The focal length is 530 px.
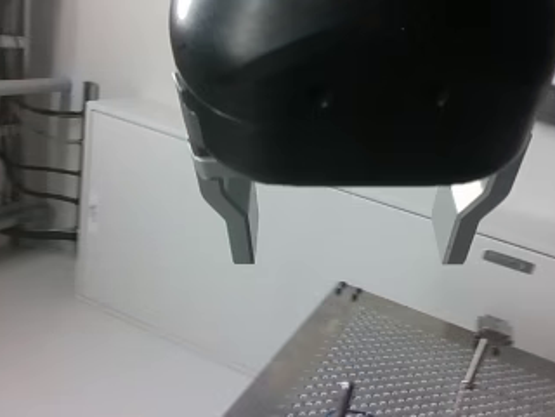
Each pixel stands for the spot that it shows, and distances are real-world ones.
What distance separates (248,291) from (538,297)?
799mm

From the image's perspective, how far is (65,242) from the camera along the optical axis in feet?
6.987

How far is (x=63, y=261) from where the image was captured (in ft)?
6.922

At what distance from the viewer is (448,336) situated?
2.750 ft

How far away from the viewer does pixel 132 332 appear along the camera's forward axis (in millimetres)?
1776

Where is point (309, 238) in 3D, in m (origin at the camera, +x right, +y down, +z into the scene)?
(0.089, 0.084, 1.457)

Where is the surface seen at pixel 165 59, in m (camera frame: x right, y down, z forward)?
(-0.362, -0.482, 1.761)

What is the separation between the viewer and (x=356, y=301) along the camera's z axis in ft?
2.917

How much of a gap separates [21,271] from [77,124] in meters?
0.579

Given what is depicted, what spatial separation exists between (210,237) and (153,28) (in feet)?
2.328

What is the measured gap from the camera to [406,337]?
811mm

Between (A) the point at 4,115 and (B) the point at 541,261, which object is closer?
(B) the point at 541,261

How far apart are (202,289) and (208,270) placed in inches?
2.97

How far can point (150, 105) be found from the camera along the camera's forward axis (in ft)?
5.764

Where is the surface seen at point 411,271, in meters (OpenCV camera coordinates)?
(0.352, 0.166, 1.359)

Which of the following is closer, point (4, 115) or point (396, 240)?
point (396, 240)

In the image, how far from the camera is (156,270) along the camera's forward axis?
1.717 metres

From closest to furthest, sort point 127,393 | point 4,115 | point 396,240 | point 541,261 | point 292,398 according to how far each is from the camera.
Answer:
point 292,398
point 541,261
point 396,240
point 127,393
point 4,115

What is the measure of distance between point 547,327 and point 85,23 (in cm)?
170.1

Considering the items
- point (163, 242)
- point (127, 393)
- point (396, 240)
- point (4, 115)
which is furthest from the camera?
point (4, 115)

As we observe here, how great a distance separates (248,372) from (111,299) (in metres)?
0.543

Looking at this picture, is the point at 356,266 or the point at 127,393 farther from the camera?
the point at 127,393

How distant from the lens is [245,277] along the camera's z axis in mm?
1583
